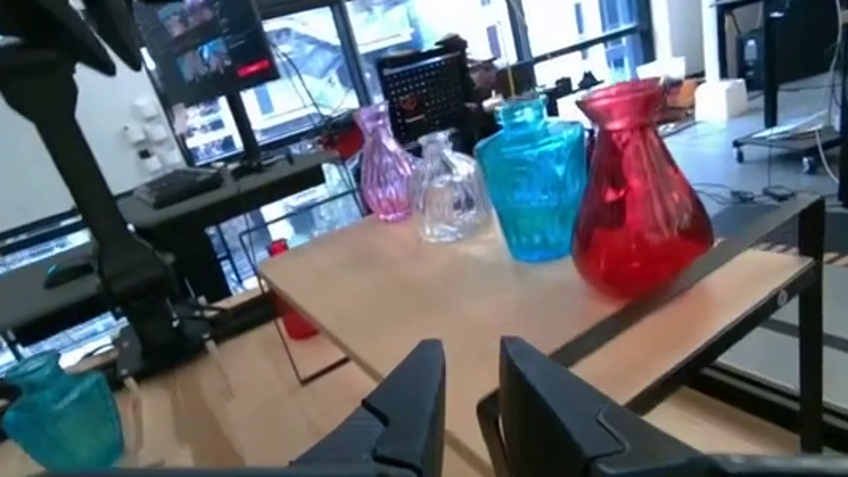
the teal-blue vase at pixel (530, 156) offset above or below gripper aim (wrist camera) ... Up by 1.1 cm.
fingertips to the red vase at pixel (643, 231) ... 17.1 cm.
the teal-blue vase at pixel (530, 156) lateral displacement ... Right by 5.4 cm.
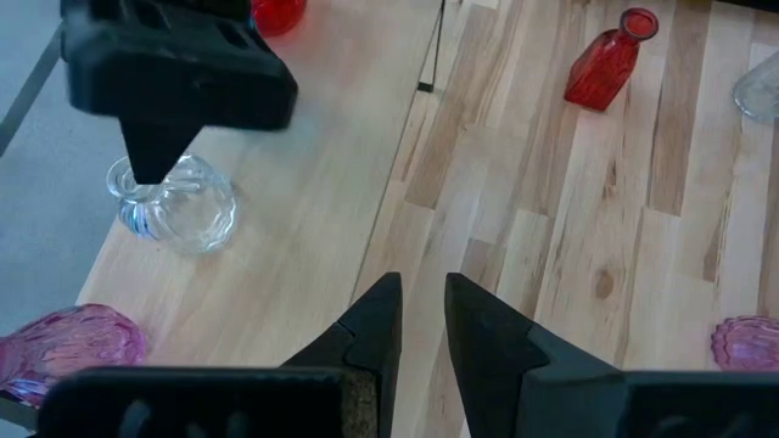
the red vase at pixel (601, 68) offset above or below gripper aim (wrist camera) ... Up by 6.8 cm.
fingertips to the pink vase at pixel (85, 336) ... 23.6 cm.
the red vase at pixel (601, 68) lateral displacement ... Right by 21.7 cm.
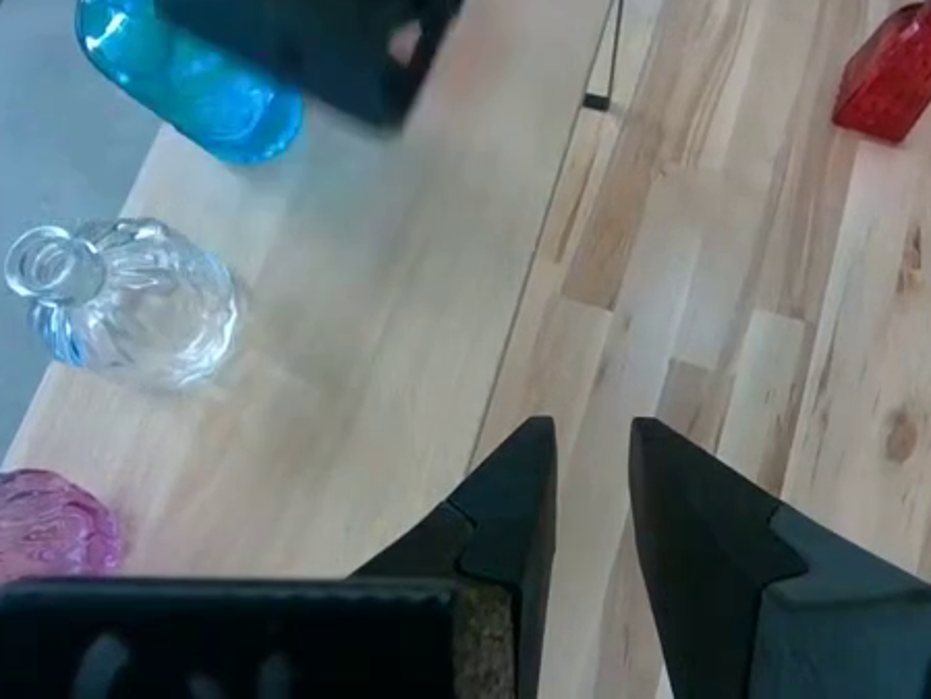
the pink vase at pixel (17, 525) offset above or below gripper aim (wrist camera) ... Down by 8.9 cm.
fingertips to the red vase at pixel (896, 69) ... 42.9 cm.
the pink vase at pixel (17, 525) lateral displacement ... Left by 19.5 cm.
